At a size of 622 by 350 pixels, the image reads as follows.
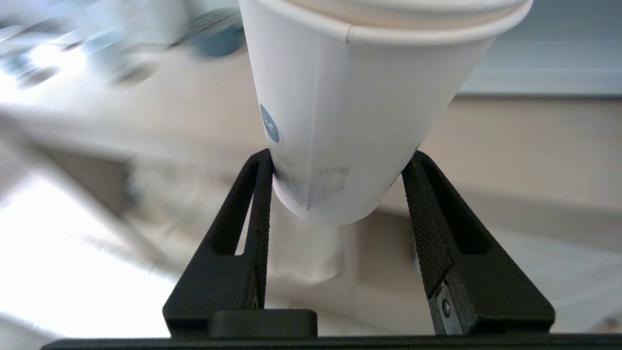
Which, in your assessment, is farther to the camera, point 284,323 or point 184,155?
point 184,155

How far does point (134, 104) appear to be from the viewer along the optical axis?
599 mm

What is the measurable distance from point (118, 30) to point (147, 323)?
1059mm

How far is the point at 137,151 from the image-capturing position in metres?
0.626

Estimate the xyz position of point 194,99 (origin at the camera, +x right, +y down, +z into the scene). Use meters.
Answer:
(-0.219, -0.137, 0.581)

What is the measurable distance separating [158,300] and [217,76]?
1051 millimetres

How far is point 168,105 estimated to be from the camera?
0.580 m

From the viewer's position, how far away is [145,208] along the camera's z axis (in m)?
1.082

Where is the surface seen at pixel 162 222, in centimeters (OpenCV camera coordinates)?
(-47.6, 15.2, 99.6)

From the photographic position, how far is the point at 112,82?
667 millimetres

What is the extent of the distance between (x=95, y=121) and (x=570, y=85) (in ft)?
2.542

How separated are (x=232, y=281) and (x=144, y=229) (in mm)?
1144

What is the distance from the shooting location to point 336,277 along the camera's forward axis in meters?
0.831

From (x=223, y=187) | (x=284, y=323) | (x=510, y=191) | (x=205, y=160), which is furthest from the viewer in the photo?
(x=223, y=187)

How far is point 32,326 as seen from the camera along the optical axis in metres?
1.302

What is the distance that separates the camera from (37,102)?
65.6 cm

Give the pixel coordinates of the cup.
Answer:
[359, 107]

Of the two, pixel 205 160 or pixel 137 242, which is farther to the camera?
pixel 137 242
